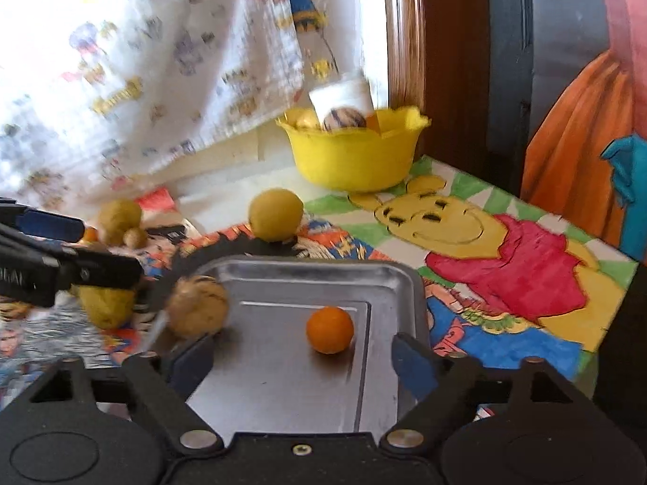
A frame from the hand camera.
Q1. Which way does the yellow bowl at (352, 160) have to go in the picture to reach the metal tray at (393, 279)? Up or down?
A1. down

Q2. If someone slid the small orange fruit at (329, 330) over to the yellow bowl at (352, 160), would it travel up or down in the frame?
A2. up

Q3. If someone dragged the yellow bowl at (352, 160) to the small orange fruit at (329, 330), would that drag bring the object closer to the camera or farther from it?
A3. closer

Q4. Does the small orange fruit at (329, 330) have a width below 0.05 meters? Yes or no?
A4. yes

